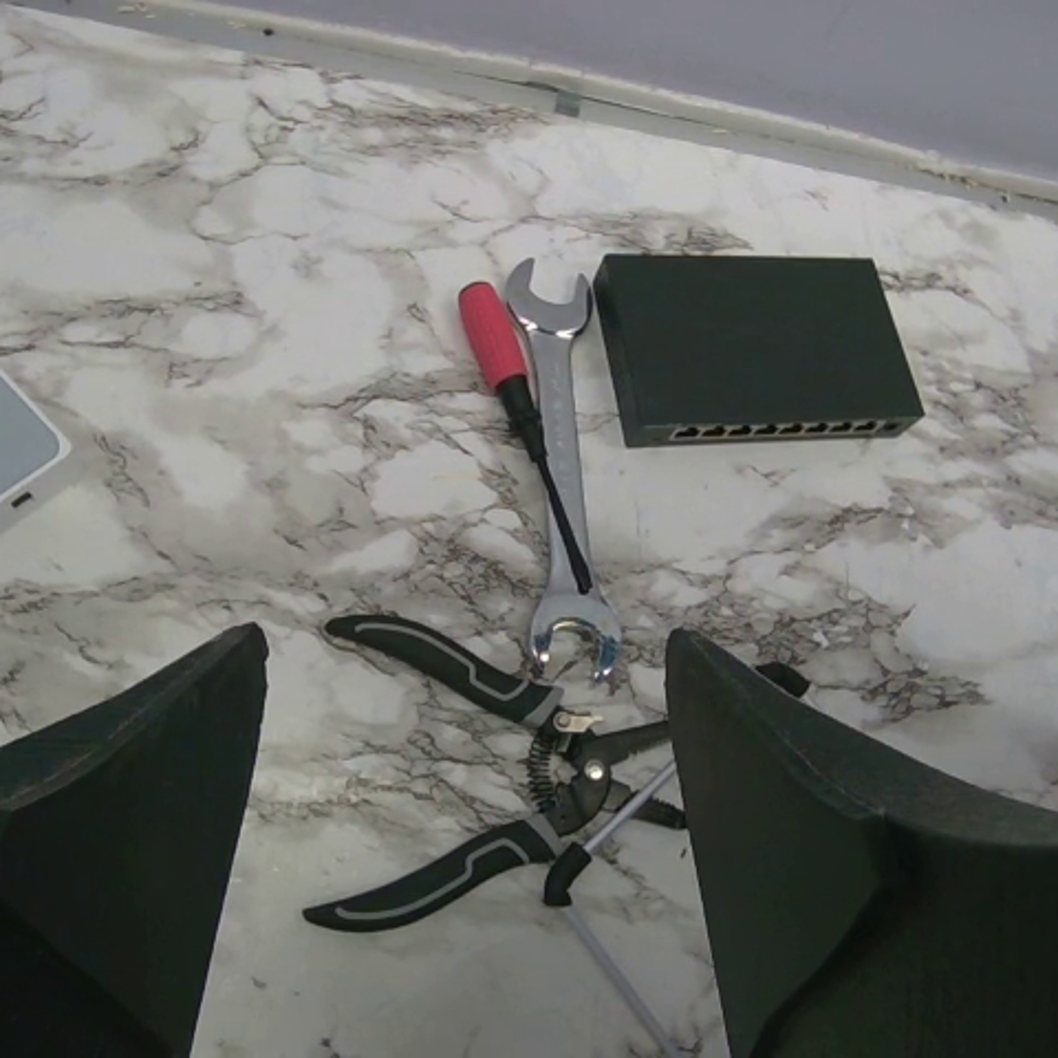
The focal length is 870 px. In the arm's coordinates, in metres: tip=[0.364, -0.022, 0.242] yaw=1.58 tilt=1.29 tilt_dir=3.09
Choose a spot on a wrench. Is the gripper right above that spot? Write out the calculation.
Wrench: pixel (552, 329)
Spot straight below the gripper: (380, 805)
Offset right in the image ≈ 0.074 m
Offset up in the image ≈ 0.234 m
Image right, in the arm's axes = (cos(yaw), sin(yaw)) = (cos(1.58), sin(1.58)) = (-0.009, 1.000)
Image up, in the arm's axes = (-sin(yaw), cos(yaw)) = (-1.000, -0.009)
Move = offset right × image right + offset up × image up = 0.074 × (-0.009, 1.000) + 0.234 × (-1.000, -0.009) = (-0.235, 0.072) m
New position = tip + move = (0.364, -0.022) + (-0.235, 0.072) = (0.129, 0.050) m
Length of the move = √((-0.235)² + 0.072²) = 0.246 m
Lined up (within 0.02 m)? 0.246 ≥ 0.02, so no
